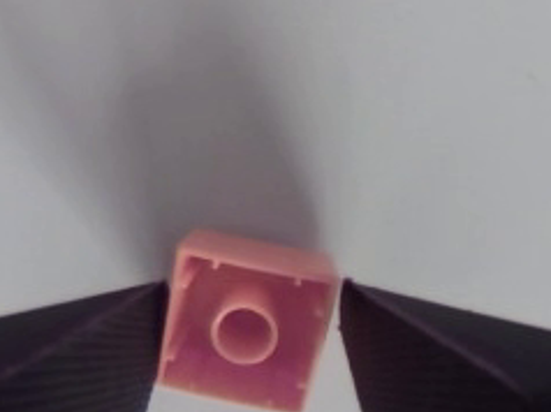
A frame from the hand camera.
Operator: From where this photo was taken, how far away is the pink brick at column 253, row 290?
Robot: 11.5 cm
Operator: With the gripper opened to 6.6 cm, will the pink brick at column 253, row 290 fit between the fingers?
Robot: yes
